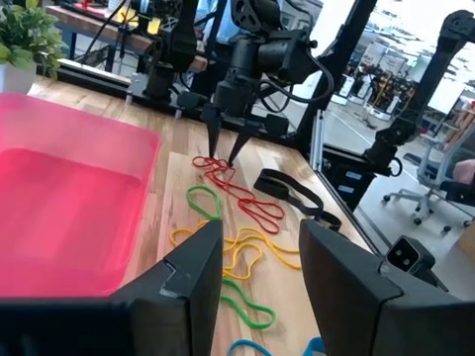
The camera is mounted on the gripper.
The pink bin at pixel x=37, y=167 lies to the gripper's left.
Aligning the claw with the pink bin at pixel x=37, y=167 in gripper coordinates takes 9.9 in to the left and 2.3 in down.
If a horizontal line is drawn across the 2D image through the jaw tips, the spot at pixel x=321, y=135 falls above it.
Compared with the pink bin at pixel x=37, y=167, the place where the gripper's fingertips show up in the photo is lower.
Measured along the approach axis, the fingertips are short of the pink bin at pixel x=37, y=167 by 10.4 in.
